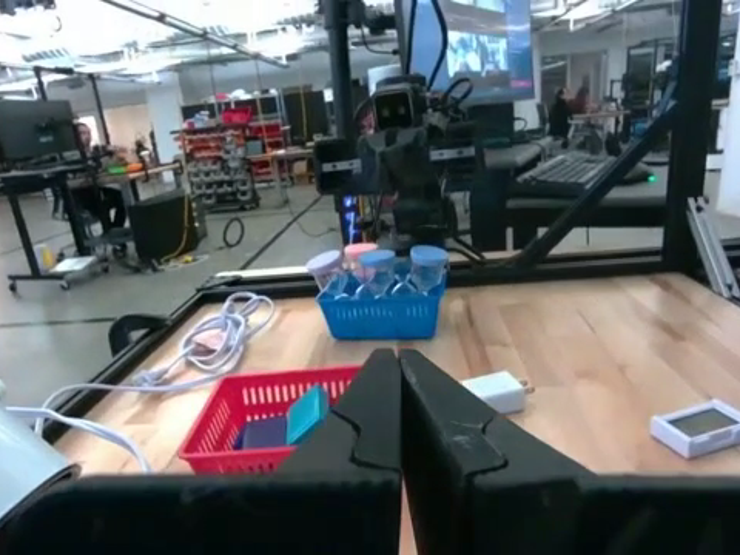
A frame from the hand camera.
1. i need the depth for the spot at pixel column 54, row 265
I need it in metres. A rough figure will do. Format: JSON
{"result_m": 4.0}
2. Work out whether the spot at pixel column 437, row 142 or the spot at pixel column 71, row 370 is the more distant one. Format: JSON
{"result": "spot at pixel column 71, row 370"}
3. Camera distance of the spot at pixel column 302, row 105 (metres)? A rough figure will do. Format: JSON
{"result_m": 5.0}
